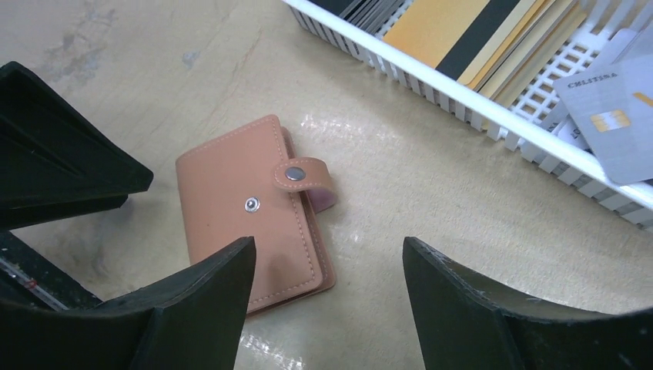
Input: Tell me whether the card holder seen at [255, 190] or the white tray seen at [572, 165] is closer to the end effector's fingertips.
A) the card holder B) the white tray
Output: A
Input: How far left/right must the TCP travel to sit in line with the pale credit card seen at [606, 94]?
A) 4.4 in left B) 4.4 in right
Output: B
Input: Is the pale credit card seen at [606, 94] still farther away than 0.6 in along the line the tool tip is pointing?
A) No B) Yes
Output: B
